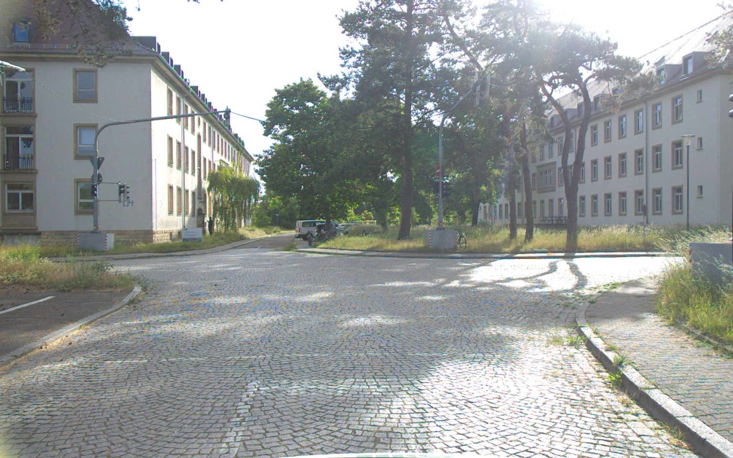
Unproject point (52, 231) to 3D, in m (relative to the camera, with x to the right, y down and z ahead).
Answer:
(-20.89, 0.40, 40.24)

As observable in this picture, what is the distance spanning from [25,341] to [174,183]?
40.5 m

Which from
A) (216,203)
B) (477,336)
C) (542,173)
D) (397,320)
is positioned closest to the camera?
(477,336)

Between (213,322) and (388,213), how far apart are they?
204 ft

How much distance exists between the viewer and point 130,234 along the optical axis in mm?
40745

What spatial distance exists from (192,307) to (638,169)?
175 feet

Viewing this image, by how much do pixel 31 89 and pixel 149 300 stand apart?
129ft

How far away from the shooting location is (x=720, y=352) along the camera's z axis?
6949 mm

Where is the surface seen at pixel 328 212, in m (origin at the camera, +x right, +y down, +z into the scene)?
(-3.68, -1.01, 50.99)

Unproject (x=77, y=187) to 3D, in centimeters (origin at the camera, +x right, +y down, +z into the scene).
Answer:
(-1936, -237, 4041)

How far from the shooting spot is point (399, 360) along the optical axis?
22.8ft

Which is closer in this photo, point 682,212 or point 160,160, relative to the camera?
point 160,160

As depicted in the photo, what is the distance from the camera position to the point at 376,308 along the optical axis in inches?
433

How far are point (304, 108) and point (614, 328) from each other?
43746 mm

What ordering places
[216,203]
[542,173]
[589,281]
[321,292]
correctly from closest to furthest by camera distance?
[321,292]
[589,281]
[216,203]
[542,173]

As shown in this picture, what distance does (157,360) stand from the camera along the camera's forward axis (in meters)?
6.98

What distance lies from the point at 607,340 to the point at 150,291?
10415mm

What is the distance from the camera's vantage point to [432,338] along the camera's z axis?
26.8ft

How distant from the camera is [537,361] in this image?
278 inches

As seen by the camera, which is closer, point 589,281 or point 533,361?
point 533,361

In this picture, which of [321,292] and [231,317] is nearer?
[231,317]

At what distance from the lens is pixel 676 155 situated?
50.7 meters

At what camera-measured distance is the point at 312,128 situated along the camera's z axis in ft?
177
